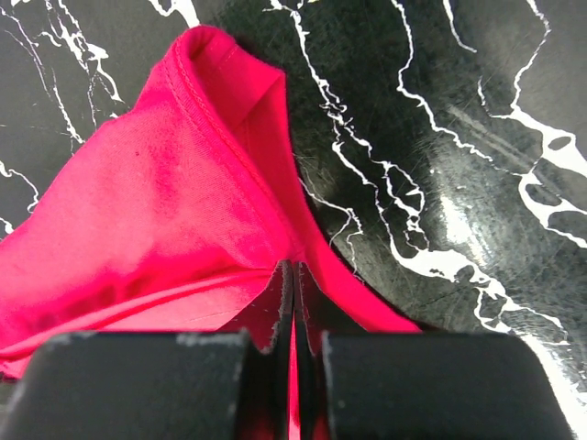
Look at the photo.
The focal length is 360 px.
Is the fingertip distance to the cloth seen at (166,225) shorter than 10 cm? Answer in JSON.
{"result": true}
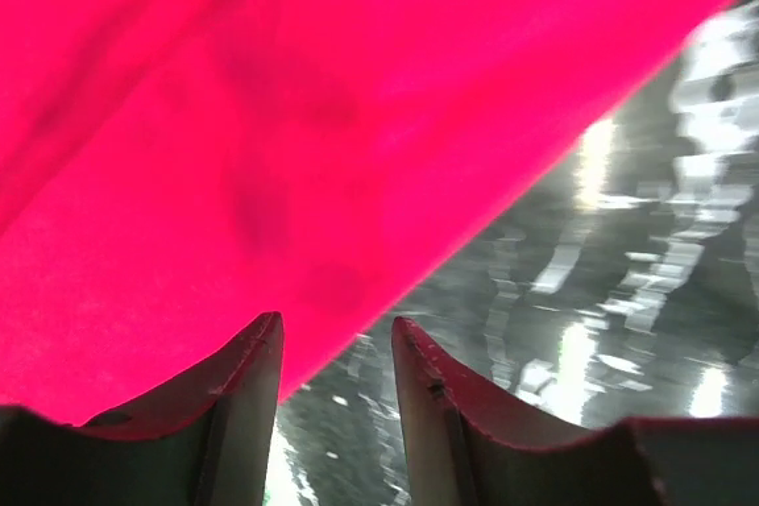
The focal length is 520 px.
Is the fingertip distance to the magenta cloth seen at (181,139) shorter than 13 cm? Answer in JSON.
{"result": true}
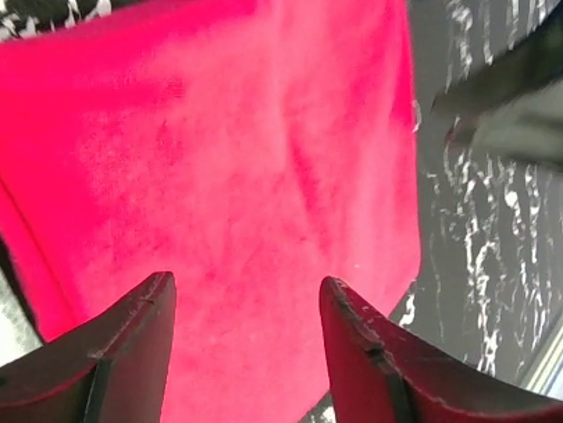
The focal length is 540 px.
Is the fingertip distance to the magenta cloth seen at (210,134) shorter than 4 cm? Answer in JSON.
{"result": false}
